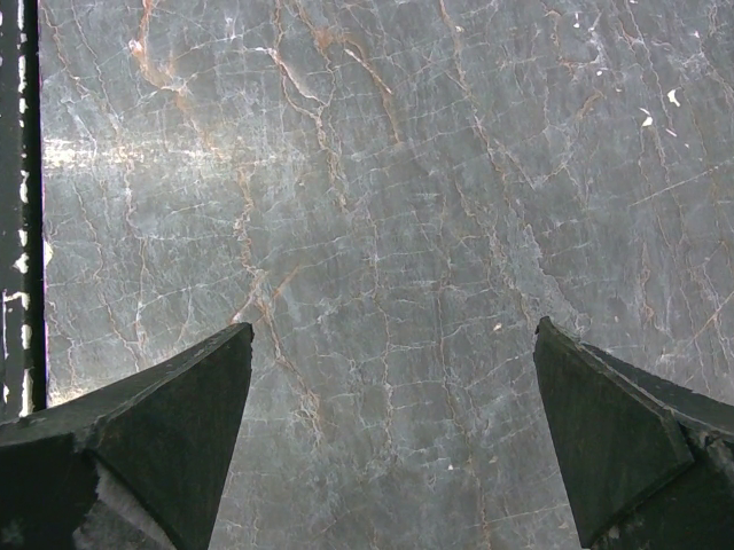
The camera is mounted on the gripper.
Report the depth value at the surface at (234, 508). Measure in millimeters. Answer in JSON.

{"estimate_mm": 246}

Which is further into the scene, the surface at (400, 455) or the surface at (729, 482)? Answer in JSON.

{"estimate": "surface at (400, 455)"}

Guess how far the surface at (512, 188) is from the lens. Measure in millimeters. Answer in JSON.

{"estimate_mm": 276}

